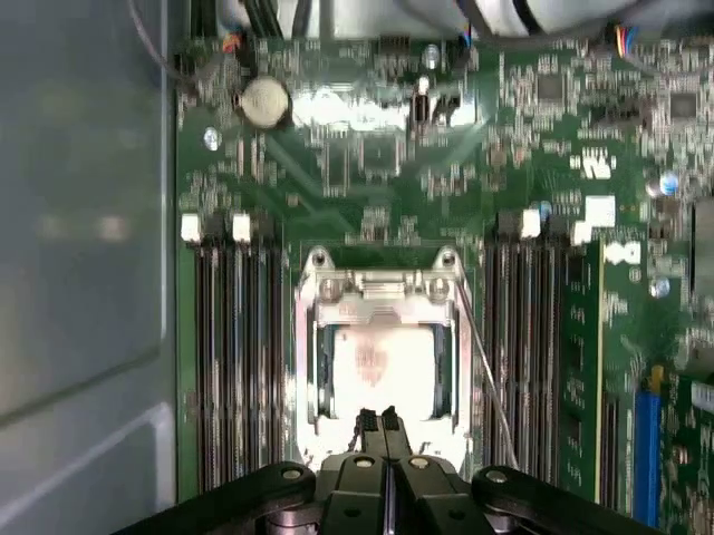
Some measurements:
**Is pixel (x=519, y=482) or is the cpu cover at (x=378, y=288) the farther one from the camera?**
The cpu cover at (x=378, y=288) is the farther one.

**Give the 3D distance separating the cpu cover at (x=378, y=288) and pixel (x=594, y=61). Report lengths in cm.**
Approximately 13.6cm.

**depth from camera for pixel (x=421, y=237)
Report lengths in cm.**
I'd say 19.1cm.

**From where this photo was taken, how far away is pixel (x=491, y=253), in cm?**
The camera is 18.6cm from pixel (x=491, y=253).

